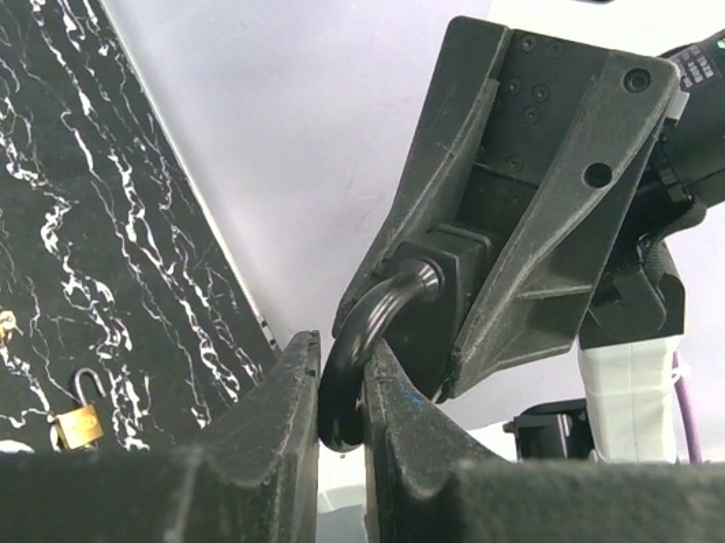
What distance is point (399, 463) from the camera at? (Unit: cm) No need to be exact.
7
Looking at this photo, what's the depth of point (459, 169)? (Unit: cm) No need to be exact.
20
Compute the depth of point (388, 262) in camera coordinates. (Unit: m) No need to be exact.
0.17
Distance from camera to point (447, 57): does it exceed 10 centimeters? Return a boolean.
true
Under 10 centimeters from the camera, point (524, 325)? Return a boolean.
false
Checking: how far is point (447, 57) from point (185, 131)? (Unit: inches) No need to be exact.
27
